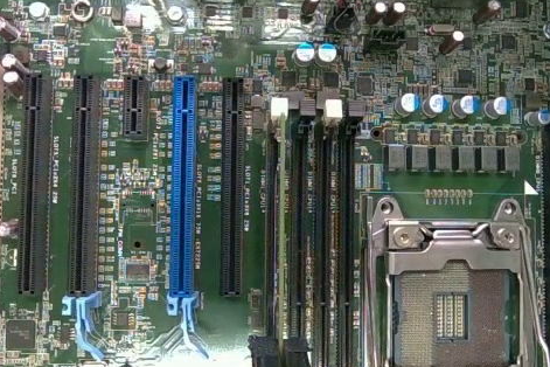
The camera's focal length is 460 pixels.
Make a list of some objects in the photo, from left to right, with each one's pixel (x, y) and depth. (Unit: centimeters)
- black PCIe slot: [34, 182]; 19.0 cm
- black PCIe slot: [83, 236]; 19.2 cm
- black PCIe slot: [136, 88]; 19.3 cm
- blue PCIe slot: [182, 297]; 18.7 cm
- black PCIe slot: [232, 113]; 19.7 cm
- black PCIe slot: [272, 146]; 19.9 cm
- black PCIe slot: [301, 227]; 19.8 cm

